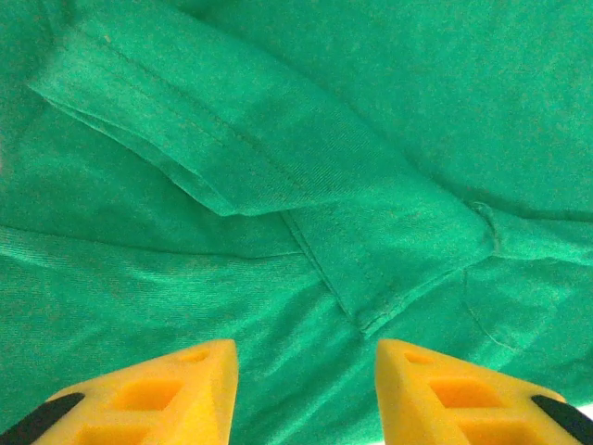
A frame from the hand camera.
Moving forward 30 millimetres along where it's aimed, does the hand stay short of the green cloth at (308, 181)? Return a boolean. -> true
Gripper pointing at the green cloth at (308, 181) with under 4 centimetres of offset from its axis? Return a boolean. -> true
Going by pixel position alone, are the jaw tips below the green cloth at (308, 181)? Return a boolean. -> true
